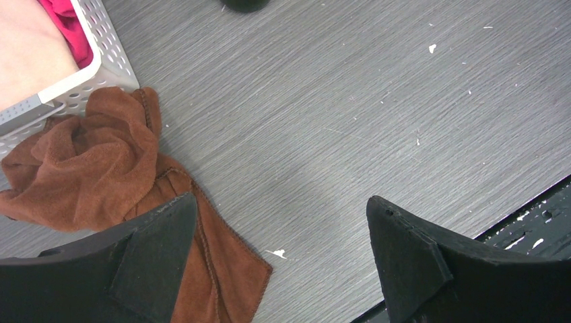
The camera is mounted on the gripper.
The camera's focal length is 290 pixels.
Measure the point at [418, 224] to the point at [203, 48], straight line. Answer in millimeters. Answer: approx. 313 millimeters
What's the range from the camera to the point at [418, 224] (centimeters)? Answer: approx. 9.7 centimeters
